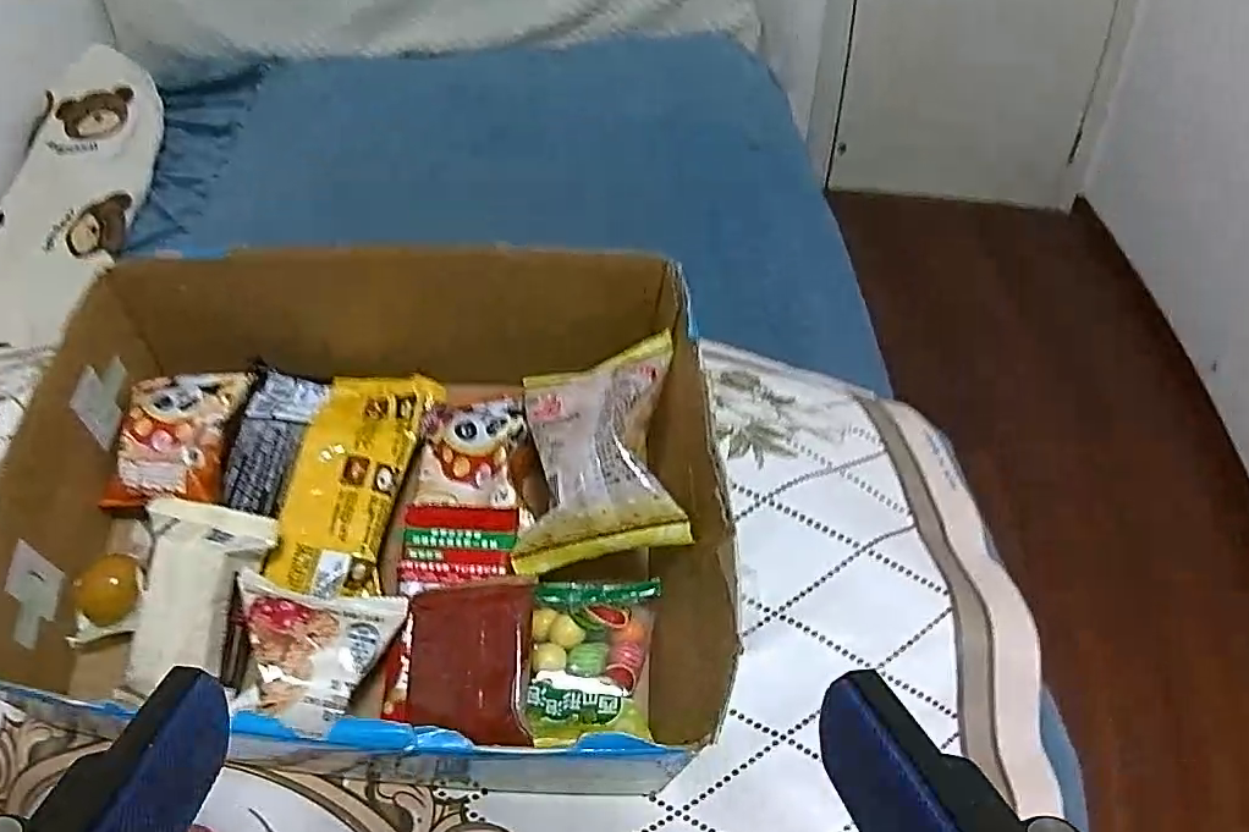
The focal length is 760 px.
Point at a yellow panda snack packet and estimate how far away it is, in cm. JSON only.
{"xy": [353, 457], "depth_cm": 39.3}
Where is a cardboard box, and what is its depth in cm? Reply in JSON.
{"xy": [489, 314], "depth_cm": 41.2}
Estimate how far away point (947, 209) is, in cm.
173.4
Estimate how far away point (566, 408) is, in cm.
38.0
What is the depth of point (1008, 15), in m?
1.31
